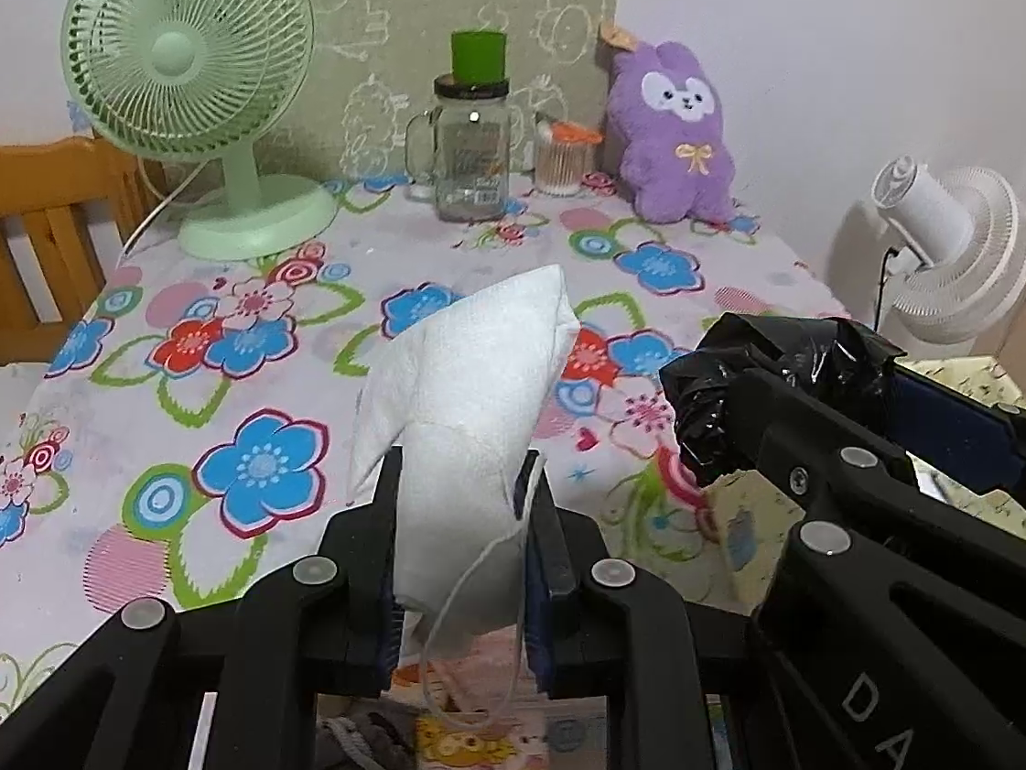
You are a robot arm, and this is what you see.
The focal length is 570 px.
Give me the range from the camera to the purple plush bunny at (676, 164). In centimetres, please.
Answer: Somewhere near 53.7 centimetres.
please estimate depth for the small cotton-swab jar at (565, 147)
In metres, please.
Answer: It's 0.568 metres away.
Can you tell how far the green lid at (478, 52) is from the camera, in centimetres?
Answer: The camera is 47.0 centimetres from the green lid at (478, 52).
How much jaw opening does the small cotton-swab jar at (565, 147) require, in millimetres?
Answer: About 66 millimetres.
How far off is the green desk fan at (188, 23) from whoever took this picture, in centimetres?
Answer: The camera is 34.0 centimetres from the green desk fan at (188, 23).
